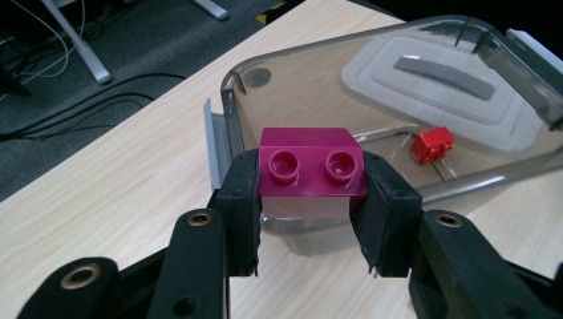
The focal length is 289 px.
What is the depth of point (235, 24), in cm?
163.2
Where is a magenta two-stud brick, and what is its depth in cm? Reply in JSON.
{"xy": [312, 172], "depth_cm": 8.7}
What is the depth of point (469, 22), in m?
0.248
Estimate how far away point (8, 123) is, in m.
1.356
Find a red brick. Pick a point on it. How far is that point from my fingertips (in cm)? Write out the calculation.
Where the fingertips would meet: pixel (305, 178), depth ≈ 11.4 cm
Red brick: pixel (431, 145), depth ≈ 29.4 cm
Ahead = object depth − fingertip depth = 29.4 − 11.4 = 18.0 cm
Right of the fingertips ≈ 14.4 cm
Down from the fingertips ≈ -2.2 cm
Straight-line distance = √(ahead² + right² + down²) = √(18.0² + 14.4² + (-2.2)²) = 23.2 cm
